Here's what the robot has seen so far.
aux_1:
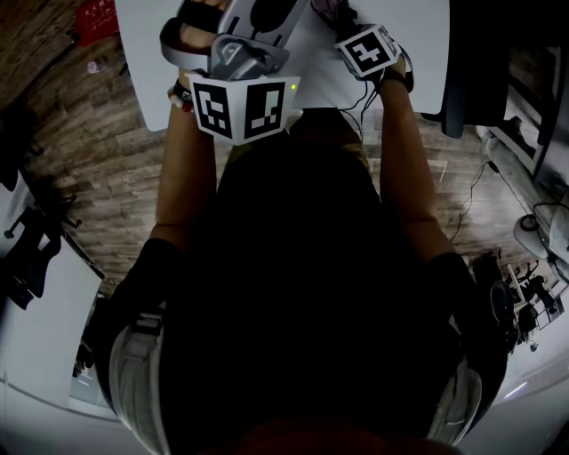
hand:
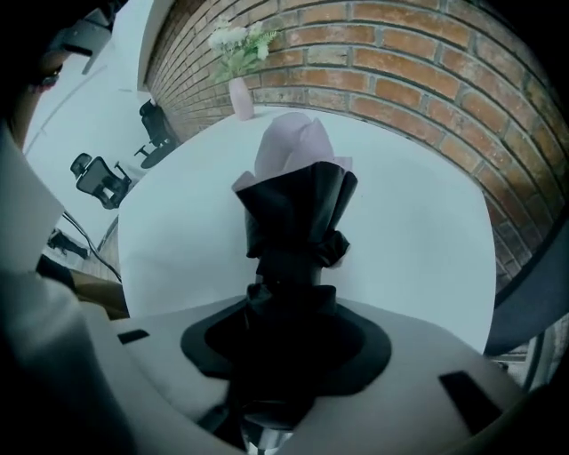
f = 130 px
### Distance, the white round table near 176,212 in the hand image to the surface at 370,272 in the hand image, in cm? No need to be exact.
26 centimetres.

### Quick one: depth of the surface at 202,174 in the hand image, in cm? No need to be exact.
21 centimetres.

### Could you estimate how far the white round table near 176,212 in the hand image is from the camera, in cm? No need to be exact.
18 centimetres.

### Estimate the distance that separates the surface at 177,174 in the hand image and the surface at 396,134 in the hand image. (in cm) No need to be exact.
50 centimetres.

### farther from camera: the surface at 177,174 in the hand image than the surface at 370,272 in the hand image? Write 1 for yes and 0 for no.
1

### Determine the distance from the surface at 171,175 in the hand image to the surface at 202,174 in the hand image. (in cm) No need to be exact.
10 centimetres.

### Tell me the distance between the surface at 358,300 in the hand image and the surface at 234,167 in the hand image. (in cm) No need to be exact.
25 centimetres.

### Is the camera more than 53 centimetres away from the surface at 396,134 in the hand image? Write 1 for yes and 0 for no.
0

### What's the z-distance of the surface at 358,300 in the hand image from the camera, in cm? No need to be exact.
10 centimetres.

